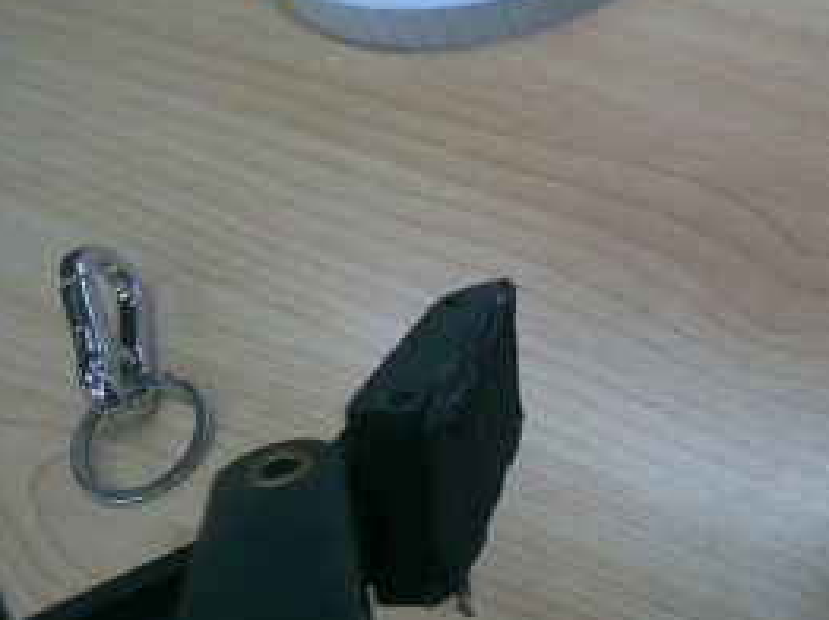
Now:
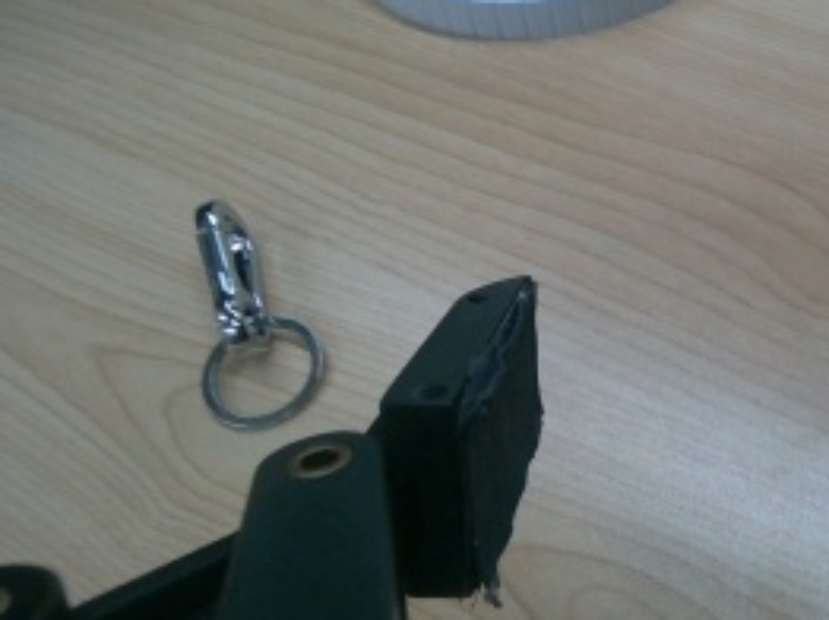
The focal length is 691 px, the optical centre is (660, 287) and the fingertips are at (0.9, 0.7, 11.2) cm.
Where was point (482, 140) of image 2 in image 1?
[401, 162]
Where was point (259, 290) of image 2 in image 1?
[145, 342]
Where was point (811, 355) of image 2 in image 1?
[756, 392]
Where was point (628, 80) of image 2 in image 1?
[562, 87]
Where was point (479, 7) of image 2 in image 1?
[399, 15]
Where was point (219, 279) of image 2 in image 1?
[85, 337]
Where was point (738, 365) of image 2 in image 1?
[675, 405]
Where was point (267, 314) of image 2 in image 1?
[152, 369]
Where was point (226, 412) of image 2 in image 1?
[97, 486]
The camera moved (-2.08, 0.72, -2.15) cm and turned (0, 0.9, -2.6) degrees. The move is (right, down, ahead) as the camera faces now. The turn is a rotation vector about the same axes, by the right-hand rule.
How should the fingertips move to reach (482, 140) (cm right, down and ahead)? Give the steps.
Same point in image 1: (401, 162)
Lens distortion: small
Without the rotation = (401, 162) rotated by (0, -0.9, 2.6) degrees = (395, 149)
Shift in x = 395 − 482 = -87 px
Pixels from centre = 395 − 660 = -265 px
Depth = (focal length × move right − pixels from centre × move ahead) / shift = (691 × (-2.08) − (-265) × (-2.15)) / (-87) = (-1437.28 − 569.75) / (-87) = -2007.03 / (-87) = 23.1 cm
Right of the camera = (x − centre x) × depth / focal length = (482 − 660) × 23.1 / 691 = -6.0 cm
Down from the camera = (y − centre y) × depth / focal length = (140 − 287) × 23.1 / 691 = -4.9 cm
From the fingertips = (right, down, depth) − fingertips = (-6.0, -4.9, 23.1) − (0.9, 0.7, 11.2) = (-6.9, -5.6, 11.9) cm
Between the fingers? no
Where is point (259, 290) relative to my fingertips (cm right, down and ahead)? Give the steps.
Same point in image 1: (145, 342)
Lens distortion: small
Without the rotation = (145, 342) rotated by (0, -0.9, 2.6) degrees = (126, 319)
Shift in x = 126 − 259 = -133 px
Pixels from centre = 126 − 660 = -534 px
Depth = (focal length × move right − pixels from centre × move ahead) / shift = (691 × (-2.08) − (-534) × (-2.15)) / (-133) = (-1437.28 − 1148.1) / (-133) = -2585.38 / (-133) = 19.4 cm
Right of the camera = (x − centre x) × depth / focal length = (259 − 660) × 19.4 / 691 = -11.3 cm
Down from the camera = (y − centre y) × depth / focal length = (290 − 287) × 19.4 / 691 = 0.1 cm
From the fingertips = (right, down, depth) − fingertips = (-11.3, 0.1, 19.4) − (0.9, 0.7, 11.2) = (-12.2, -0.6, 8.2) cm
Between the fingers? no
